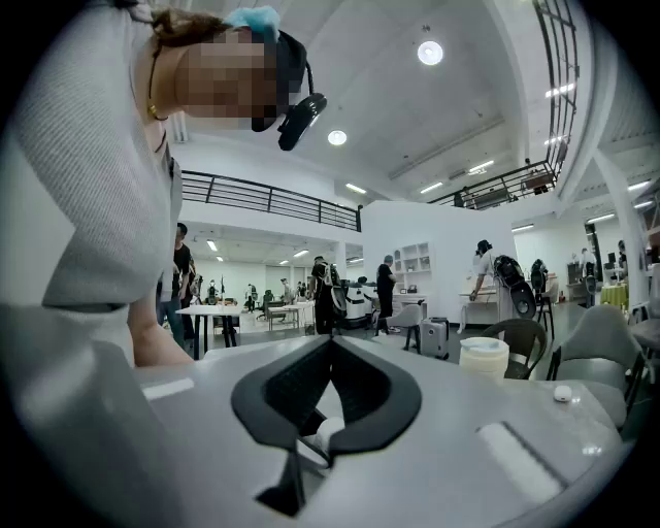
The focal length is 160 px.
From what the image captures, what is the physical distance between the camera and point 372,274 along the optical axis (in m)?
4.407

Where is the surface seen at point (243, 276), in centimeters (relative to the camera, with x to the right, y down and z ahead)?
(-376.9, 66.8, 603.0)

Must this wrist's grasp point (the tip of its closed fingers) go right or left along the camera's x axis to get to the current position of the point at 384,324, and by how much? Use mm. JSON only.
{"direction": "right", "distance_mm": 596}

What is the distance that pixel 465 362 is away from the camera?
193 millimetres

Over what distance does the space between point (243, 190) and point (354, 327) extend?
14.018 feet

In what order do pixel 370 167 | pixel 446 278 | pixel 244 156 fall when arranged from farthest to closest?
pixel 370 167, pixel 244 156, pixel 446 278

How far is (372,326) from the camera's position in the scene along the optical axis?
11.445 ft

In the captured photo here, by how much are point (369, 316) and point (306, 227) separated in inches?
110.10

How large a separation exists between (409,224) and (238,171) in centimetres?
455.1

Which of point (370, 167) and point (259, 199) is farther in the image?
point (370, 167)

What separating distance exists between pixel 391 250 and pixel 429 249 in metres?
1.050

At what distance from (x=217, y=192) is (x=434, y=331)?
4.881 m

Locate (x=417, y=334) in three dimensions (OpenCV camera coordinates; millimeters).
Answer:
(772, 680, 1261)

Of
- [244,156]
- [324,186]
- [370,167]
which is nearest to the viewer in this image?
[244,156]

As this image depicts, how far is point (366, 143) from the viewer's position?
4.673 metres

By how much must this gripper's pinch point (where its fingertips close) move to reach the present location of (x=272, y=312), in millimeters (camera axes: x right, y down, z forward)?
(-1483, 1225, 3481)

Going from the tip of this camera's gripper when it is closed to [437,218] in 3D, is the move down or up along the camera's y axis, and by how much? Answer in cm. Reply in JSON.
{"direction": "up", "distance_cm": 98.8}

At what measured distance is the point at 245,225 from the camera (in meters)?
3.258

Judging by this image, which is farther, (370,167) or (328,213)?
(370,167)

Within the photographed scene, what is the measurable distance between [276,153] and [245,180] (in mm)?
1497

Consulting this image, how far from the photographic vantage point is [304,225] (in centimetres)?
403.0

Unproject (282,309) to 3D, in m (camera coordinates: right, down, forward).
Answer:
(-1.219, 1.162, 3.514)

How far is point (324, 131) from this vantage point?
418.6 cm

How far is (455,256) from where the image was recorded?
2602mm

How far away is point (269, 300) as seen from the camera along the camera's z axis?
5.639m

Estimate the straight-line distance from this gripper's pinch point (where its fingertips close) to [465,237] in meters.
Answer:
3.542

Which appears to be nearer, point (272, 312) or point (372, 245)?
point (272, 312)
